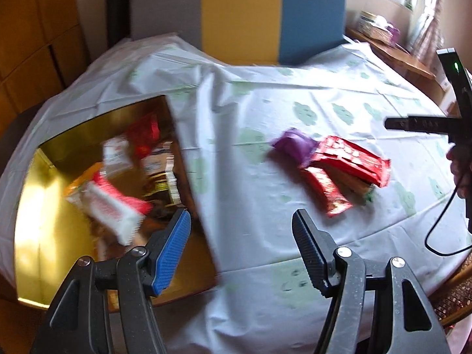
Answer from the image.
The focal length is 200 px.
If the smaller red packet at pixel (x=327, y=191) were shoved to the right across the picture, would it head toward the edge or the middle?
The edge
Pulling the smaller red packet at pixel (x=327, y=191) to centre it in the picture: is the trailing edge its left or right side?
Right
